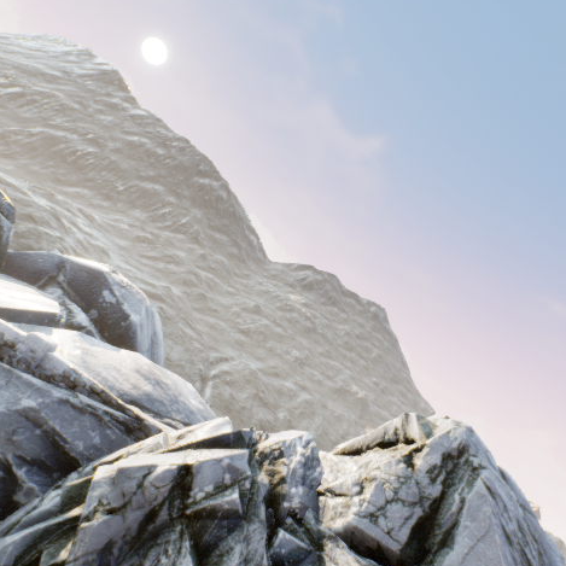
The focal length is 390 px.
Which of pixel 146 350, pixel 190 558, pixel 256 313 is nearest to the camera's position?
pixel 190 558

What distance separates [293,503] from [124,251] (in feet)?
182

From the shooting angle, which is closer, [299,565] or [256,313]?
[299,565]

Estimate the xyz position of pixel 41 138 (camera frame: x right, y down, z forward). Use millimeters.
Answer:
(-44447, -26867, 74031)

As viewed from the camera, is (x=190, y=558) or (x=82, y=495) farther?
(x=82, y=495)

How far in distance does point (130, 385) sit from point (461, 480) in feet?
41.2

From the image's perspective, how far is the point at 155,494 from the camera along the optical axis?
743 cm

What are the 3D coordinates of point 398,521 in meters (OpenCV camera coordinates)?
(2.10, 4.28, 6.90)

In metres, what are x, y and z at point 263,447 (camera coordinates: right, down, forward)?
(-0.41, 3.80, 9.08)

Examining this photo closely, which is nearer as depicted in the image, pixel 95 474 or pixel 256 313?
pixel 95 474

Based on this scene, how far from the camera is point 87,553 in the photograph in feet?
22.4

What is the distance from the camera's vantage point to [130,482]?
7608 millimetres

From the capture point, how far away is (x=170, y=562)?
661 centimetres

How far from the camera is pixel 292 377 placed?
5622 centimetres

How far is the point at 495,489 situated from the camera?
7321mm

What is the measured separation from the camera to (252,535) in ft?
23.5

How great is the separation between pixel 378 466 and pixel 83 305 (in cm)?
1732

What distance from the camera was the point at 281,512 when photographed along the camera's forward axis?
7.63m

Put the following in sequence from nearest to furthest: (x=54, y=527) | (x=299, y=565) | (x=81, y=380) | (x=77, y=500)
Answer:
1. (x=299, y=565)
2. (x=54, y=527)
3. (x=77, y=500)
4. (x=81, y=380)

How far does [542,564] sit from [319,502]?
4424 millimetres

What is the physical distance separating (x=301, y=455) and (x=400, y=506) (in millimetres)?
2461

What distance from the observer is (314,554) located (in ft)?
23.2

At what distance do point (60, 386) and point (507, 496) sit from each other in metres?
11.2
